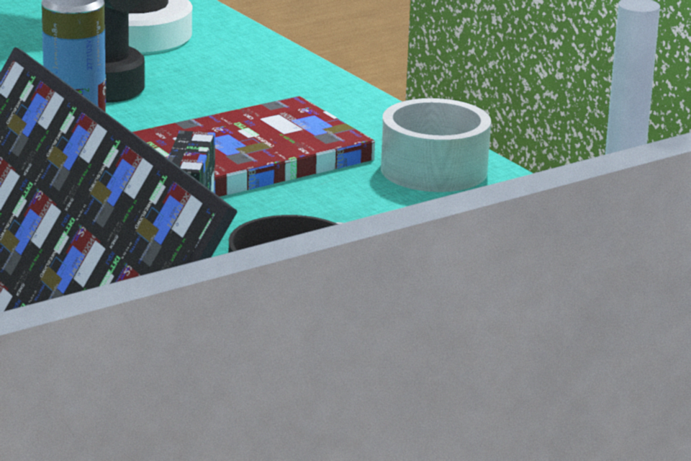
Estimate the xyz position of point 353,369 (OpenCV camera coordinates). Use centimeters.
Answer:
(0.4, 7.0, 113.1)

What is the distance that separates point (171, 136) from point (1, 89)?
0.295 meters

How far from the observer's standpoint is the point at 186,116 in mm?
2028

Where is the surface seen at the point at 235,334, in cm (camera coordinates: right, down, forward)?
(-5.3, 5.0, 107.8)

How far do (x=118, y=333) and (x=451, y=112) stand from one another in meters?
0.946

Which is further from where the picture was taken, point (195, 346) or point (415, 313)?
point (415, 313)

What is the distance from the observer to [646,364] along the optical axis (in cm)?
126.2

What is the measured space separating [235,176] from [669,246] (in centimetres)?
69.2

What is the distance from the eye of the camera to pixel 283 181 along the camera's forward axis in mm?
1902

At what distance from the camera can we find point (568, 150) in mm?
2461

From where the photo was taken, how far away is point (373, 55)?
175.57 inches

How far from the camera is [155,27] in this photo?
2155mm

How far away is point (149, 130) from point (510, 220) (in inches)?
32.87

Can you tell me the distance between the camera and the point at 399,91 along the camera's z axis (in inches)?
168.87

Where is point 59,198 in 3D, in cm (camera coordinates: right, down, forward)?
(-19.9, -2.2, 155.8)

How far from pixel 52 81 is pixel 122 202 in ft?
0.514

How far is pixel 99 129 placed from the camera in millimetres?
1554

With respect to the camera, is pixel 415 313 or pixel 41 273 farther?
pixel 41 273

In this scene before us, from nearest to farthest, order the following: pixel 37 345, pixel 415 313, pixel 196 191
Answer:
pixel 37 345 → pixel 415 313 → pixel 196 191

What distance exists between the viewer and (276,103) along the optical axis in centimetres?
201.4

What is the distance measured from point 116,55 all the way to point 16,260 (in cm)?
51.2

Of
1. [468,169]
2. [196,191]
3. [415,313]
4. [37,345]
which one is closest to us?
[37,345]

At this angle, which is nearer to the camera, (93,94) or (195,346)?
(195,346)
